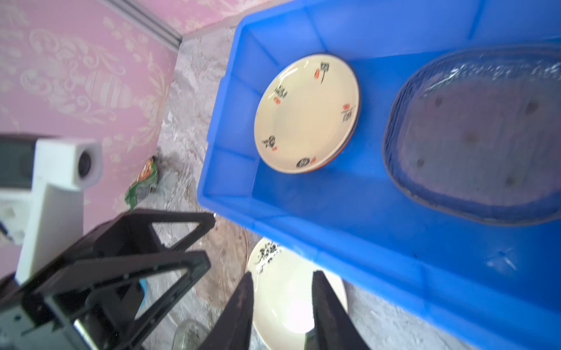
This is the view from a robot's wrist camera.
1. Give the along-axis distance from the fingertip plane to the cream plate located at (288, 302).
105 mm
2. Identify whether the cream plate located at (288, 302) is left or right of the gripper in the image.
right
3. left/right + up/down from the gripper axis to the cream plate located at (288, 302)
12 mm to the right / 189 mm down
